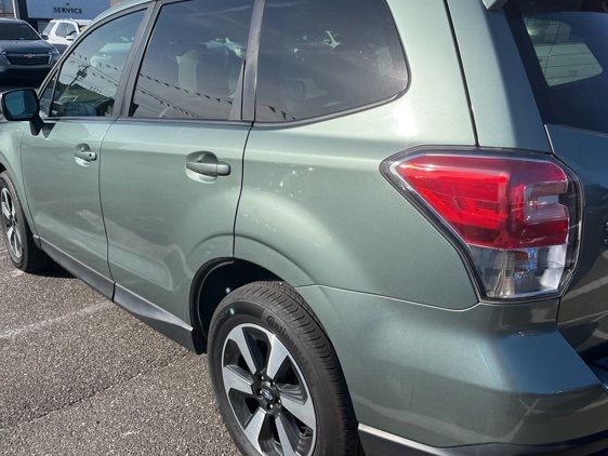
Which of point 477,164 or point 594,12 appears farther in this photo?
point 594,12

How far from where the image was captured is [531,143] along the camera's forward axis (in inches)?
64.8

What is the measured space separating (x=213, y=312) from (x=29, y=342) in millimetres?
1509

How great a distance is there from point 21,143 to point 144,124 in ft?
4.94

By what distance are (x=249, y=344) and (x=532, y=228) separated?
3.82 ft

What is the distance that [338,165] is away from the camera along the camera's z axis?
6.23 ft

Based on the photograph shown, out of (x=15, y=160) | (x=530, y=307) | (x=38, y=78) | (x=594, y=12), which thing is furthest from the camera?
(x=38, y=78)

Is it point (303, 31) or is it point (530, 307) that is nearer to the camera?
point (530, 307)

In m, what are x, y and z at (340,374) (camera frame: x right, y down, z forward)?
(0.12, 0.47, 2.01)

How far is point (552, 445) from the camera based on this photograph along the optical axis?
1670 mm

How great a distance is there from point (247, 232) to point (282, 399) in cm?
61

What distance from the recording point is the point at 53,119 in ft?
11.9

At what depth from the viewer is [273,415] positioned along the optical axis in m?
2.37

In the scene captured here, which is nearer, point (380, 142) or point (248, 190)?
point (380, 142)

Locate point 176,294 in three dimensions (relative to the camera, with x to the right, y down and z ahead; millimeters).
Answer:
(-546, 286, 2703)

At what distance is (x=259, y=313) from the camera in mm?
2211

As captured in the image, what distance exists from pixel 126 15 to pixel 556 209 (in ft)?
8.23

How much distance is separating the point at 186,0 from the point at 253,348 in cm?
159

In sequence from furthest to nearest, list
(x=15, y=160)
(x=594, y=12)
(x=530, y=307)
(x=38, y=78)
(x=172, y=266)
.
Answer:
(x=38, y=78) → (x=15, y=160) → (x=172, y=266) → (x=594, y=12) → (x=530, y=307)

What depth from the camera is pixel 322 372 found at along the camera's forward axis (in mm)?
2007

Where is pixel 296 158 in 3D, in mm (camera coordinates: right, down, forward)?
(-23, -227, 2036)

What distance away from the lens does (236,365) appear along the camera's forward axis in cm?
248

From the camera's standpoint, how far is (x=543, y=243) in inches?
64.7
